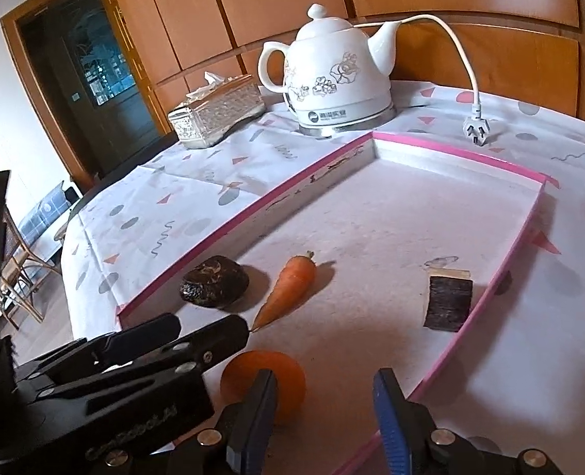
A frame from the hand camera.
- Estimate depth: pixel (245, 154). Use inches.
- 18.1 inches
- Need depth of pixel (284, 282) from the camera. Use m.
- 0.198 metres
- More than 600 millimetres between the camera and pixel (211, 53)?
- yes
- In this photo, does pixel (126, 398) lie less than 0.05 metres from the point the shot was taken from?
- no
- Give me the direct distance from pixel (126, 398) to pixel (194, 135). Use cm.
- 57.9 centimetres
